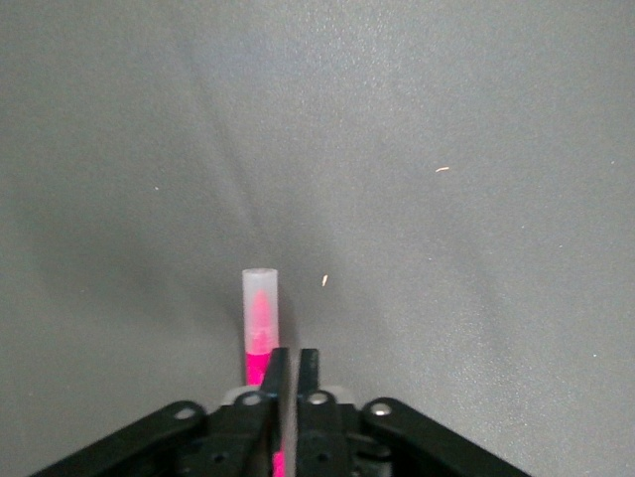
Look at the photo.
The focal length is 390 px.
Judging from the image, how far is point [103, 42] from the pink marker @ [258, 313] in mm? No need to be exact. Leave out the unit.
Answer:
137
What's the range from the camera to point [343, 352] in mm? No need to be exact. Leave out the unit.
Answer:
181
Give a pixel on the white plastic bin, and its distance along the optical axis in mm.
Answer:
Not in view
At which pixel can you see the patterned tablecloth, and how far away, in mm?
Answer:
Not in this picture
